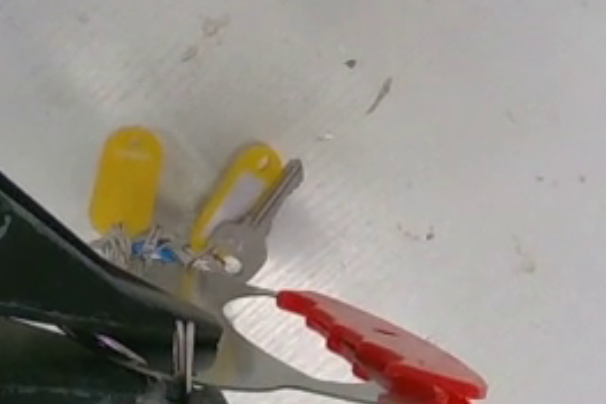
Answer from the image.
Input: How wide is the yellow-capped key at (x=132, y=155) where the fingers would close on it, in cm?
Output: ~2.3 cm
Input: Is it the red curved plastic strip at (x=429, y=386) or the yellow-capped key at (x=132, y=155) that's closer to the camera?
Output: The red curved plastic strip
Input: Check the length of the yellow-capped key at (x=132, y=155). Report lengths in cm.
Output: ~3.7 cm
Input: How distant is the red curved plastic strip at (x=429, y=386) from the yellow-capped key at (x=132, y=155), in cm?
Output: ~17.6 cm
